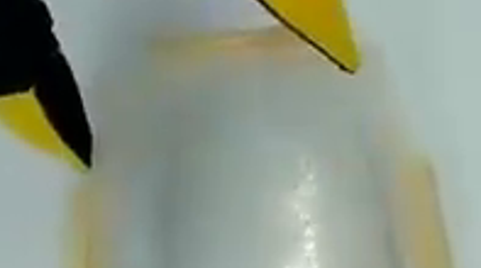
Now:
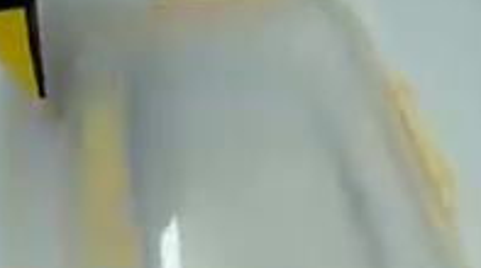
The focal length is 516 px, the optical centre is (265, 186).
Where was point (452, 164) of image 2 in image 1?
[459, 102]
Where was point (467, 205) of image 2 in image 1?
[467, 146]
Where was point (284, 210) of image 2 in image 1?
[268, 143]
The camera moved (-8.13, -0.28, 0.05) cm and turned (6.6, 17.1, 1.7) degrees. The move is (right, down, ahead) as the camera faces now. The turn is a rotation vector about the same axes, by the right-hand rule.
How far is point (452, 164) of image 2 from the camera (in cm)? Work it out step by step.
Same point in image 1: (459, 102)
Lens distortion: too large to triangulate
Depth ~ 26.6 cm
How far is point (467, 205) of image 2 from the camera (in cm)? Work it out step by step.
Same point in image 1: (467, 146)
Lens distortion: too large to triangulate
Depth ~ 25.4 cm
